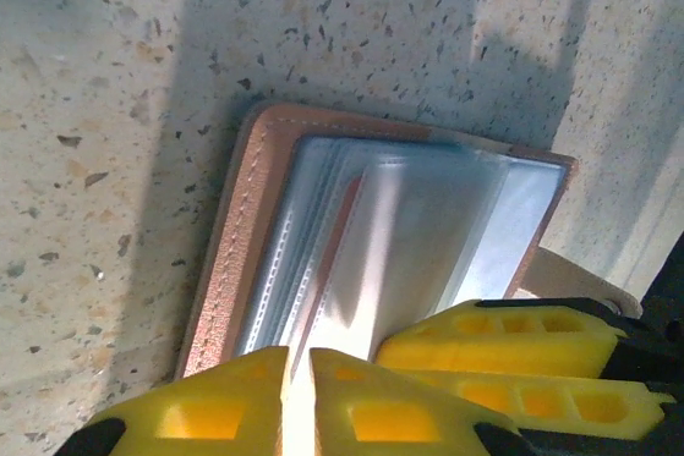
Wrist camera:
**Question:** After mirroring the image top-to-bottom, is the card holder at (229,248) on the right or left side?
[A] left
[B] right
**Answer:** A

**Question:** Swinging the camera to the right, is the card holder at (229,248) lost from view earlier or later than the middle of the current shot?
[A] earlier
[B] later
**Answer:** A

